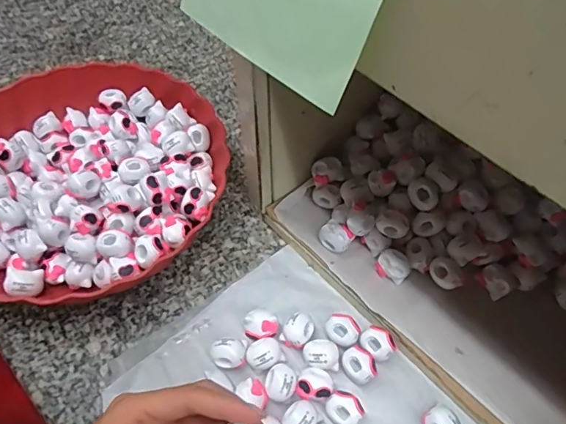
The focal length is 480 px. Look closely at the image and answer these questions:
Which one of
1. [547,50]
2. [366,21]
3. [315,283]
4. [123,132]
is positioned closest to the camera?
[547,50]

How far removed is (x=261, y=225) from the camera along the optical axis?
422mm

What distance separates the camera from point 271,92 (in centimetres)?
30.5

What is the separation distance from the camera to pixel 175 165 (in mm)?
411

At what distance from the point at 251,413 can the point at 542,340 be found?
231 mm

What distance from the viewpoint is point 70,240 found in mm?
372

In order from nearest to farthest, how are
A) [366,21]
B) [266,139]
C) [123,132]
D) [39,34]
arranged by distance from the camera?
[366,21], [266,139], [123,132], [39,34]

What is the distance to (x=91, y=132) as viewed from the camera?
1.525 ft

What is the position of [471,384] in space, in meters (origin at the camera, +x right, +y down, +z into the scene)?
(0.130, 0.119, 0.323)

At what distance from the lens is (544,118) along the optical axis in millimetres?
155

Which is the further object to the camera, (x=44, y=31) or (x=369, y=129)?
(x=44, y=31)

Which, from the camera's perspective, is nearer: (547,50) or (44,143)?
(547,50)

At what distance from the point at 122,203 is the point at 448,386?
10.80 inches

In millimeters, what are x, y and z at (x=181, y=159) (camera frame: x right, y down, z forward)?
(-88, -45, 417)

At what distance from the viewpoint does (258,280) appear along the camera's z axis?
0.379 metres

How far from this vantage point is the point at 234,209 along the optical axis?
0.434 m

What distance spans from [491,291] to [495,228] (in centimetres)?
4.8

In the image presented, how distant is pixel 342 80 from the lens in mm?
190

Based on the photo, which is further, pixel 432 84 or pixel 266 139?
pixel 266 139

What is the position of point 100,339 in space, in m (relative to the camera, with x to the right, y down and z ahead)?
(-0.141, 0.099, 0.368)

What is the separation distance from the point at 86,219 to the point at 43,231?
3.2cm

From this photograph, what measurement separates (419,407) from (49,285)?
298mm

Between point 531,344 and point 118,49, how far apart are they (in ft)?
1.721
